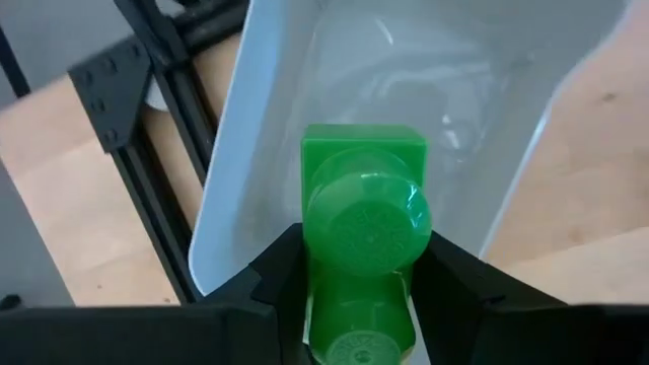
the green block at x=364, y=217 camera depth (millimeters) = 69
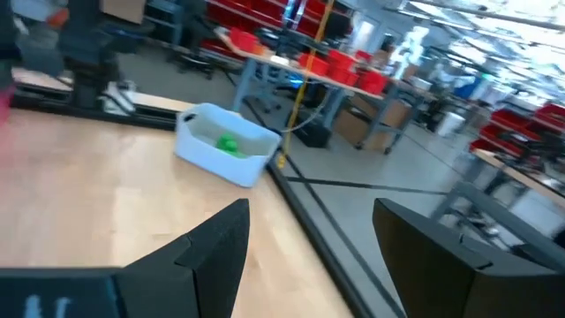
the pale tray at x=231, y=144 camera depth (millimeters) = 617
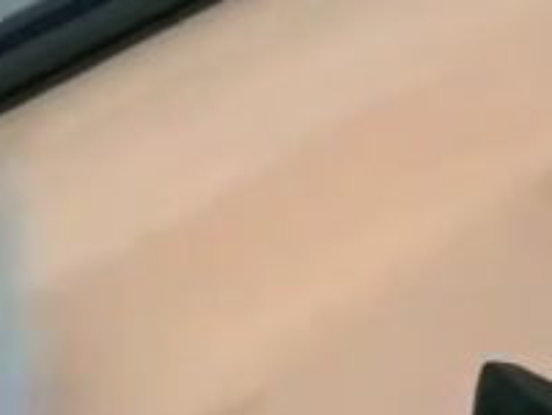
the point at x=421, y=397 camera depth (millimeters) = 254
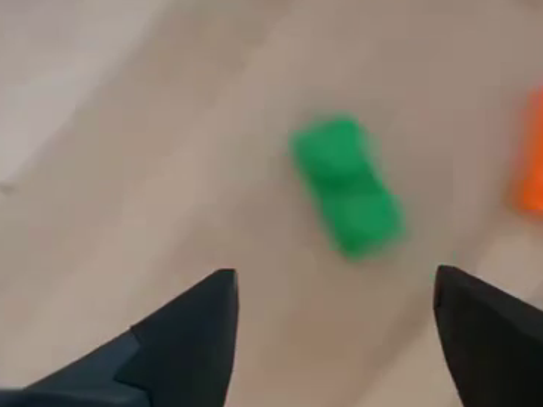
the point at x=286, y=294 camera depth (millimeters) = 229
